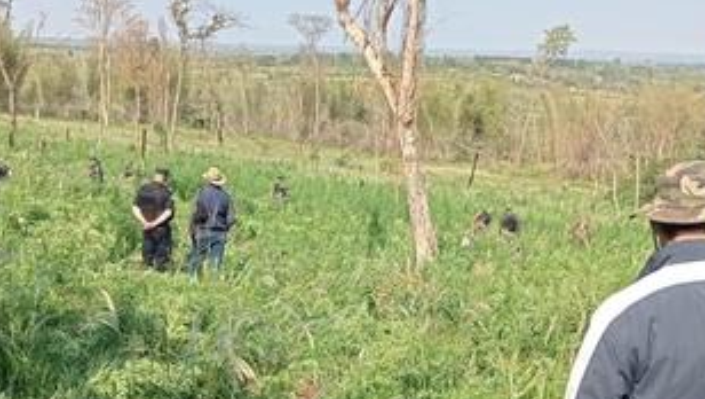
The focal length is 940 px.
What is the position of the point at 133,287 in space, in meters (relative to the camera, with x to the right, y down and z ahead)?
(-1.58, 0.64, 6.74)

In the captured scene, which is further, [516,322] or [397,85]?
[397,85]

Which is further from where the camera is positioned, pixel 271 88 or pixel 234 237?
pixel 271 88

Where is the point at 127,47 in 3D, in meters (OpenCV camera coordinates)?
(-8.13, -5.48, 33.92)

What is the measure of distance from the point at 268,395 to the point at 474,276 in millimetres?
5075

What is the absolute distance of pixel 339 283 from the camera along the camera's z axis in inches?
333

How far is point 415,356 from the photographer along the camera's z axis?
572 centimetres

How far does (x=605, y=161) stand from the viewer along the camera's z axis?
117 feet

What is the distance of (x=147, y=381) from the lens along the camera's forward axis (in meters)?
4.18

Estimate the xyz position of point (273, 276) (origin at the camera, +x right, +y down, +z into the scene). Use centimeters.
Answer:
(-74, 72, 874)

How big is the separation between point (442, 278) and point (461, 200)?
1134 centimetres

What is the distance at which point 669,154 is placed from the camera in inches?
1164

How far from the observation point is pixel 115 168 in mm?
19401

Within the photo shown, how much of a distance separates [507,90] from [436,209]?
29.8 m

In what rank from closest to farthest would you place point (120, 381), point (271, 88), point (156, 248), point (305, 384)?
point (120, 381) < point (305, 384) < point (156, 248) < point (271, 88)

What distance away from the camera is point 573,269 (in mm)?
10206

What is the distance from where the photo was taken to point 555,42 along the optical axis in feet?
153

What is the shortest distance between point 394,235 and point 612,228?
4140 millimetres

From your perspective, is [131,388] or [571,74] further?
[571,74]

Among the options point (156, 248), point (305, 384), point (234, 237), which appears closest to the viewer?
point (305, 384)

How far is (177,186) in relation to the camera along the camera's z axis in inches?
659

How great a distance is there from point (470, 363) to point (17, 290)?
9.07 ft

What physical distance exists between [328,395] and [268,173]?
16409mm
